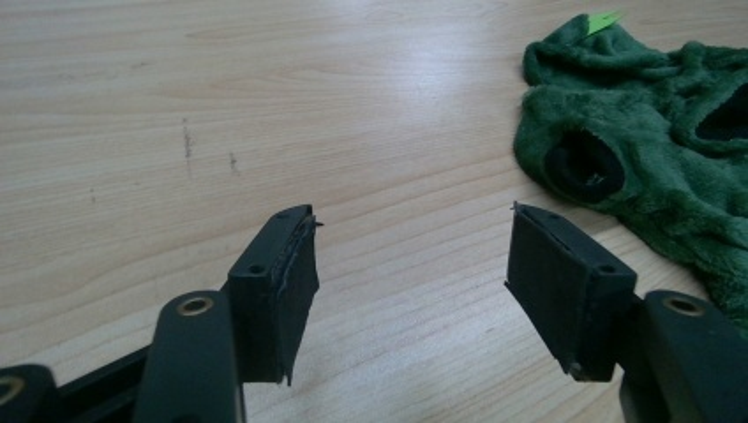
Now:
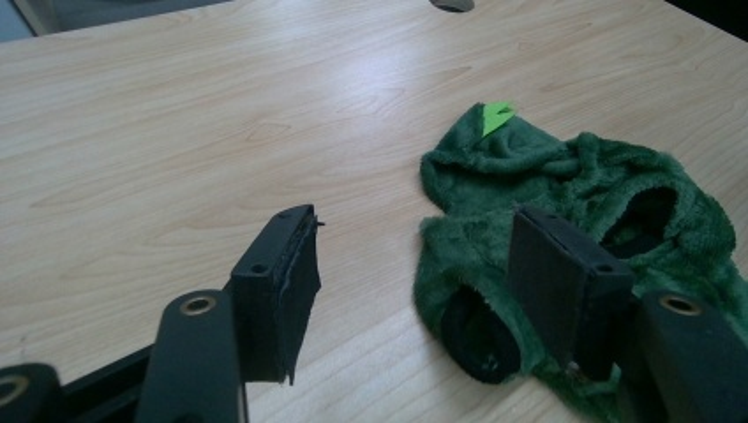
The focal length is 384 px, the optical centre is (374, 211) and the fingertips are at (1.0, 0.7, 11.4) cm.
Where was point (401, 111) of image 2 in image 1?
[504, 19]
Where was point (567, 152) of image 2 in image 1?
[668, 61]
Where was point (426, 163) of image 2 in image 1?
[530, 51]
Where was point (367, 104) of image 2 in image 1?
[472, 9]
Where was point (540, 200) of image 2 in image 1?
[637, 95]
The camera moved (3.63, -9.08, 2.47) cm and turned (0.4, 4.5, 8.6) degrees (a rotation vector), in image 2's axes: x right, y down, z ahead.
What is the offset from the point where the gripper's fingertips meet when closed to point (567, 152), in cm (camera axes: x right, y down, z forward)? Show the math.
Match in image 1: (668, 61)
Lens distortion: small
With the camera's turn undone = (668, 61) rotated by (-0.4, -4.5, -8.6) degrees = (599, 34)
Shift in y = 34 − 152 = -118 px
Pixels from centre = 34 − 211 = -177 px
Depth = (focal length × move down − pixels from centre × move ahead) / shift = (384 × (-9.08) − (-177) × 2.47) / (-118) = (-3486.72 − (-437.19)) / (-118) = -3049.53 / (-118) = 25.8 cm
Right of the camera = (x − centre x) × depth / focal length = (567 − 374) × 25.8 / 384 = 13.0 cm
Down from the camera = (y − centre y) × depth / focal length = (152 − 211) × 25.8 / 384 = -4.0 cm
From the fingertips = (right, down, depth) − fingertips = (13.0, -4.0, 25.8) − (1.0, 0.7, 11.4) = (12.0, -4.7, 14.4) cm
Between the fingers? no
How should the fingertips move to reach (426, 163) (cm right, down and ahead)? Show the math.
Match in image 1: (530, 51)
Lens distortion: small
With the camera's turn undone = (530, 51) rotated by (-0.4, -4.5, -8.6) degrees = (471, 39)
Shift in y = 39 − 163 = -124 px
Pixels from centre = 39 − 211 = -172 px
Depth = (focal length × move down − pixels from centre × move ahead) / shift = (384 × (-9.08) − (-172) × 2.47) / (-124) = (-3486.72 − (-424.84)) / (-124) = -3061.88 / (-124) = 24.7 cm
Right of the camera = (x − centre x) × depth / focal length = (426 − 374) × 24.7 / 384 = 3.3 cm
Down from the camera = (y − centre y) × depth / focal length = (163 − 211) × 24.7 / 384 = -3.1 cm
From the fingertips = (right, down, depth) − fingertips = (3.3, -3.1, 24.7) − (1.0, 0.7, 11.4) = (2.3, -3.8, 13.3) cm
Between the fingers? no
